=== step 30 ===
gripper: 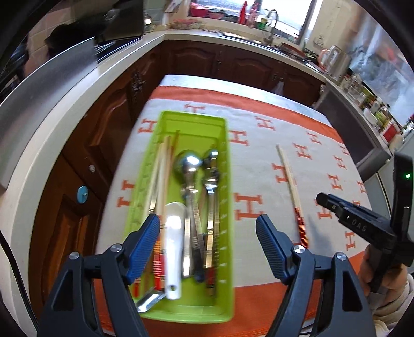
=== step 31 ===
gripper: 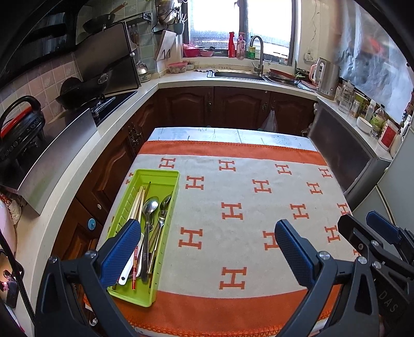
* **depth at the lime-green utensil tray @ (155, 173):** 15 inches
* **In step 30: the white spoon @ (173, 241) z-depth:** 7 inches
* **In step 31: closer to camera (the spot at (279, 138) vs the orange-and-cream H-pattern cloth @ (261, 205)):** the orange-and-cream H-pattern cloth @ (261, 205)
